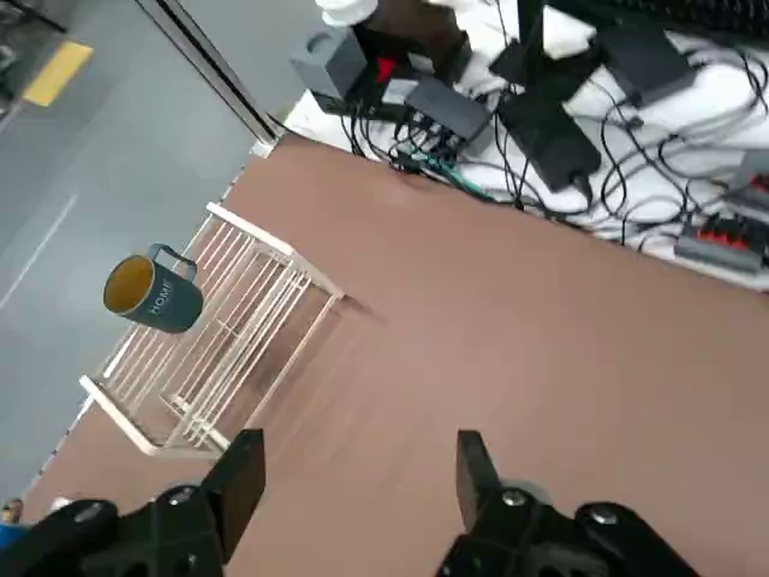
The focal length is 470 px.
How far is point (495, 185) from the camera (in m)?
0.76
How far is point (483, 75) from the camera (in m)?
0.84
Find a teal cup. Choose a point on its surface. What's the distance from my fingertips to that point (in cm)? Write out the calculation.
Where the fingertips would meet: at (361, 446), depth ≈ 15.6 cm
Teal cup: at (150, 292), depth ≈ 56.2 cm
Forward = object depth − fingertip depth = 56.2 − 15.6 = 40.6 cm
Right of the fingertips ≈ -27.7 cm
Down from the fingertips ≈ -5.3 cm
Straight-line distance = √(forward² + right² + down²) = √(40.6² + (-27.7)² + (-5.3)²) = 49.4 cm
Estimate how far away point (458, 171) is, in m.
0.78
